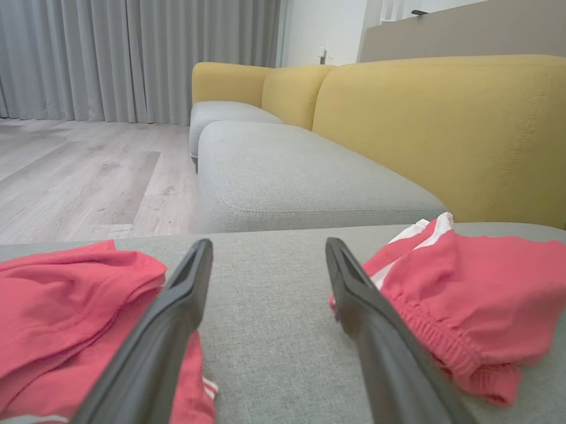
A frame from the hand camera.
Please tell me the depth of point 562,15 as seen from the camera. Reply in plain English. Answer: Estimated at 2.6 feet.
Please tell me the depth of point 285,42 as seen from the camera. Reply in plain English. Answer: Estimated at 9.9 feet.
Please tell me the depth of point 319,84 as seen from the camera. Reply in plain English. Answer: Estimated at 5.1 feet.
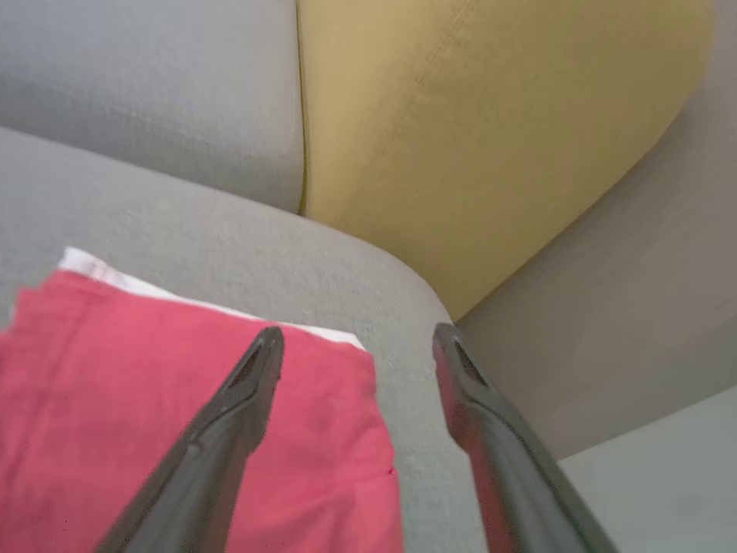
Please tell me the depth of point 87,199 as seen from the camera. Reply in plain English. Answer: Estimated at 0.7 feet.
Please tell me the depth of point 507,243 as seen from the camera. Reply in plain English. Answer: Estimated at 1.7 feet.
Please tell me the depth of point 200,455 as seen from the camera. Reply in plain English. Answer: Estimated at 0.2 feet.
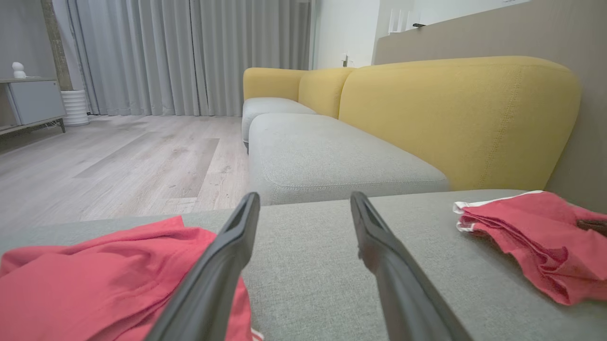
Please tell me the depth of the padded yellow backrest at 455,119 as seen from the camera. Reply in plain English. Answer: Estimated at 2.3 feet.
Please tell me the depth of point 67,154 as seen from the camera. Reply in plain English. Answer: Estimated at 5.2 feet.
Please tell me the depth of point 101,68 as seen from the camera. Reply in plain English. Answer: Estimated at 9.2 feet.
